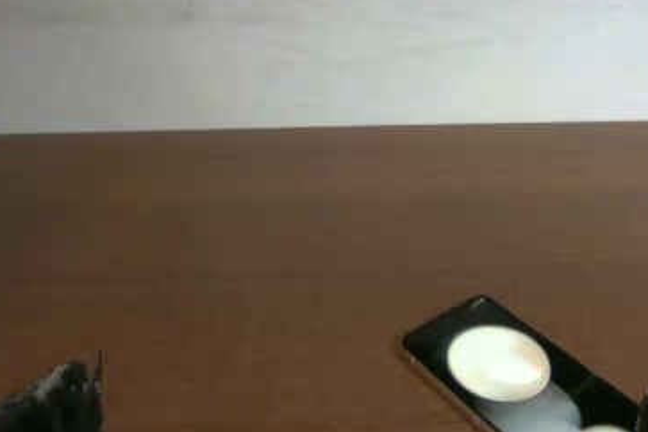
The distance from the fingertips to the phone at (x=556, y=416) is 23.2 cm.
